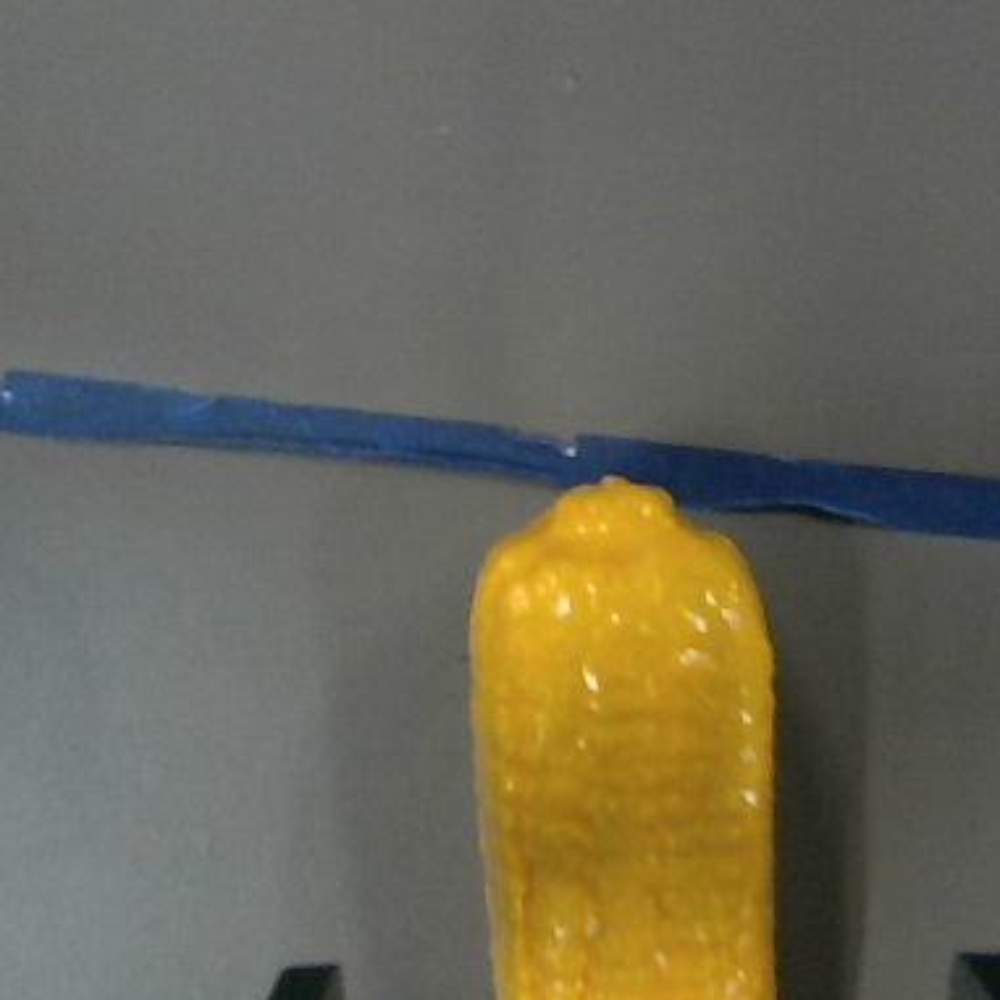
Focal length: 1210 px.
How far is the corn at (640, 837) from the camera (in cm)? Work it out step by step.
True size ≈ 3.8 cm
Endpoints: (484, 840), (770, 836)
Size in pixels = √((770 − 484)² + (840 − 836)²) = 286 px
Depth = focal length × true size / size in pixels = 1210 × 3.8 / 286 = 16.1 cm
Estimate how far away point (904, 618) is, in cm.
19.3
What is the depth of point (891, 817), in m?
0.196
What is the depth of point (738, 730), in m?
0.160
